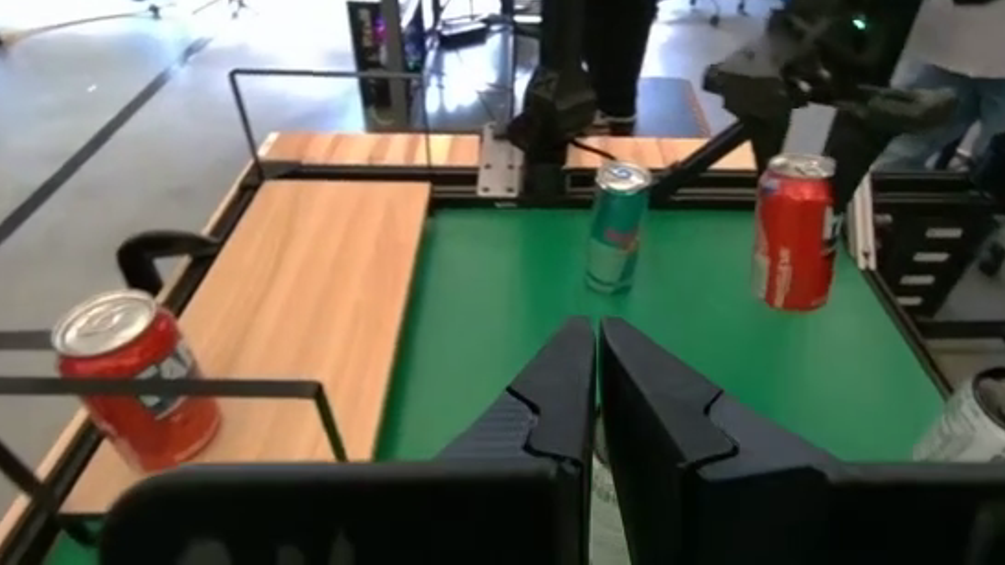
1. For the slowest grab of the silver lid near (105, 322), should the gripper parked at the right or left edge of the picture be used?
right
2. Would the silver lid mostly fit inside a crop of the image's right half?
no
